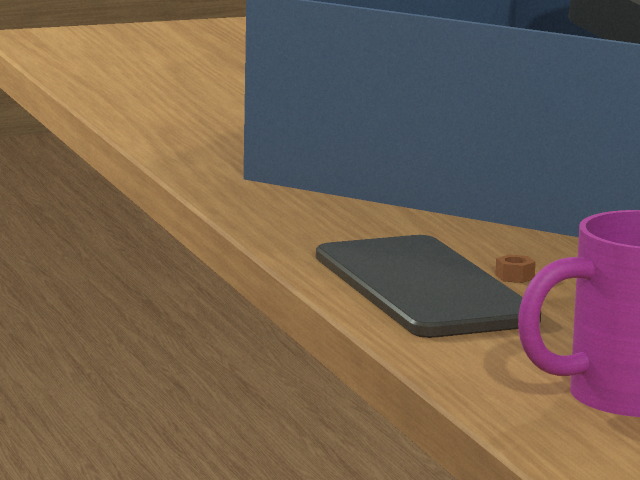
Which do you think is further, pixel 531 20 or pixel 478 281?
pixel 531 20

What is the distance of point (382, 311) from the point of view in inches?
52.54

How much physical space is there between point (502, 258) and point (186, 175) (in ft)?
0.90

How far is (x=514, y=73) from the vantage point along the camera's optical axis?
1.47 metres

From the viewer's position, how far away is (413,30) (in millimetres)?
1501

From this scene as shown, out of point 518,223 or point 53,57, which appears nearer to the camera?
point 518,223

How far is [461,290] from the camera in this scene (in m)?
1.35

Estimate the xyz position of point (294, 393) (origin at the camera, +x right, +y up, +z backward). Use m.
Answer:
(-0.035, -0.213, -3.458)

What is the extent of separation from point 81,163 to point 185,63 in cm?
273.3

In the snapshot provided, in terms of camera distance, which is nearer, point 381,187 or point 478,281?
point 478,281

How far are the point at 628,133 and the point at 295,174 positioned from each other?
0.751 feet

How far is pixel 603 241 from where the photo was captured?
117.5cm

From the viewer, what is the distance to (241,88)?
183.1 cm

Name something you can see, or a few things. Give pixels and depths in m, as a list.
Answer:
- mug (596, 315): 1.187 m
- phone (423, 285): 1.353 m

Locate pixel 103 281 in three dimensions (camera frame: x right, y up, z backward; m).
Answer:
(-0.341, -0.065, -3.929)

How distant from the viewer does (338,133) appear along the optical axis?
5.065 feet

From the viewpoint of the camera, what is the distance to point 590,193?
1468mm

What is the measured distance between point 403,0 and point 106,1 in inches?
123.69
